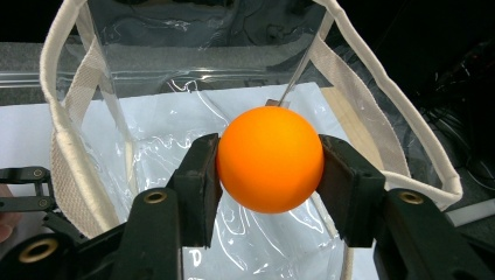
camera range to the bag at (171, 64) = 29.5 centimetres
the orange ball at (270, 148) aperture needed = 3.8 centimetres
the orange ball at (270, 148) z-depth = 8.5 centimetres
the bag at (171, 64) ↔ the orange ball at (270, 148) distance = 24.8 centimetres
